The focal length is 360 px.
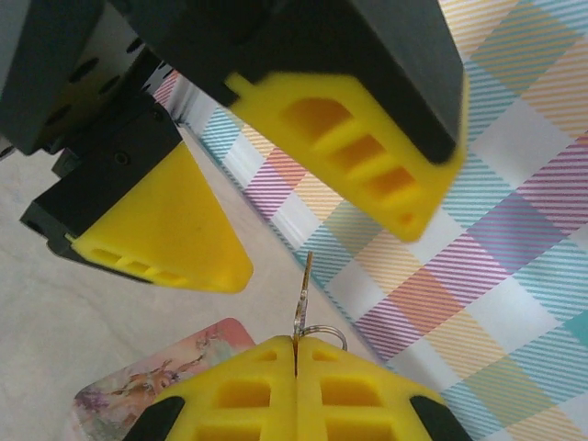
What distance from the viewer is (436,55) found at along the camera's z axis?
6.5 centimetres

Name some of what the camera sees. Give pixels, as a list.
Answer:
- key (302,287)

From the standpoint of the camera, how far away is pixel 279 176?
0.721 meters

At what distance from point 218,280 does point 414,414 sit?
0.094 metres

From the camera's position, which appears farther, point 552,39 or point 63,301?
point 552,39

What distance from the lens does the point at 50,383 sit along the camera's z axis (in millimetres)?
338

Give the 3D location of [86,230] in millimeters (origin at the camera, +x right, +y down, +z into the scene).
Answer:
(-62, 3, 110)

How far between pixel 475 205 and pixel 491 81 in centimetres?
17.5

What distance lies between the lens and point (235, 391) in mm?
73

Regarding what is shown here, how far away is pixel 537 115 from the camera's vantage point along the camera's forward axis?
0.475 metres

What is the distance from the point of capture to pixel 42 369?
342 millimetres

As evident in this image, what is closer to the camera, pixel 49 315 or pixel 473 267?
pixel 49 315

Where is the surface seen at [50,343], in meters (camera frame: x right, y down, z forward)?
(-0.241, 0.123, 0.361)

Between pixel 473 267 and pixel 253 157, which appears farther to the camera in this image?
pixel 253 157

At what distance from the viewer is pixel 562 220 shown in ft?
1.569

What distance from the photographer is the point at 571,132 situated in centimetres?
45.9

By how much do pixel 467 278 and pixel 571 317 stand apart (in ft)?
0.446

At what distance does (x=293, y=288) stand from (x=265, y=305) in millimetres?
80
